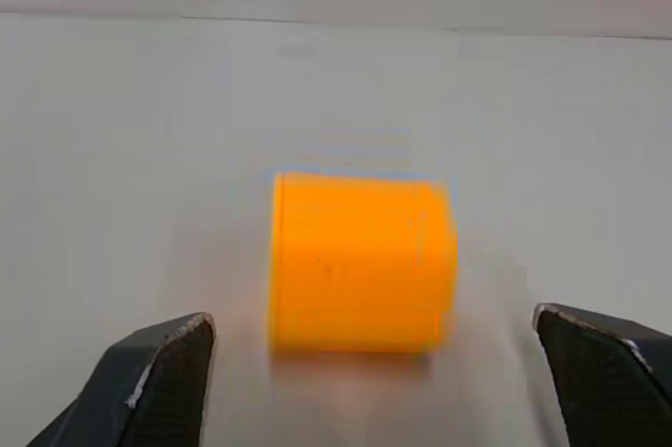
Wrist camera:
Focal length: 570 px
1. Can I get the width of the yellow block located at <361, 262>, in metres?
Something like 0.032 m.
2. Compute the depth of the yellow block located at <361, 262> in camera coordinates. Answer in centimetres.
About 9.6 cm.
